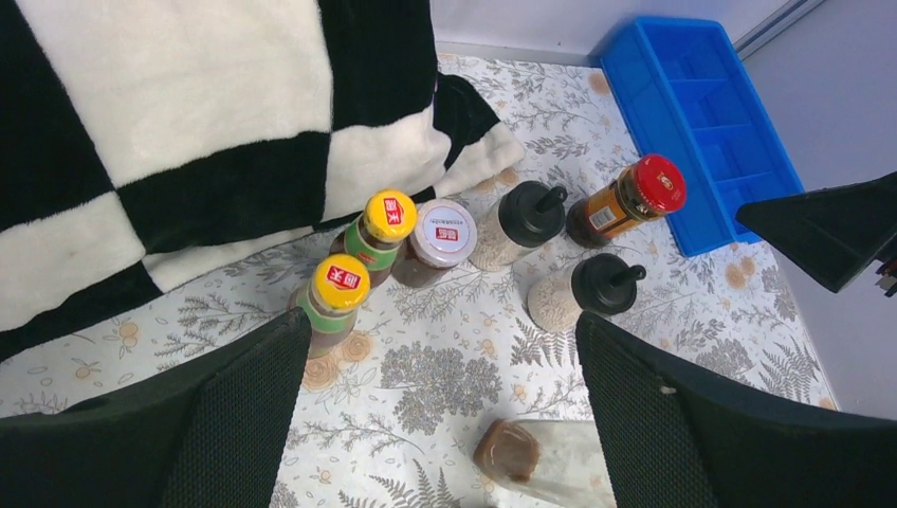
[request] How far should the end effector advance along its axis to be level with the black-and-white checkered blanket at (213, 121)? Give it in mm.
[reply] About 164 millimetres
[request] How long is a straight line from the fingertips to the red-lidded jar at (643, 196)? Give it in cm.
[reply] About 38 centimetres
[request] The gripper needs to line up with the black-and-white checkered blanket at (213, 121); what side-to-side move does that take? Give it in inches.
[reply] 6 inches to the left
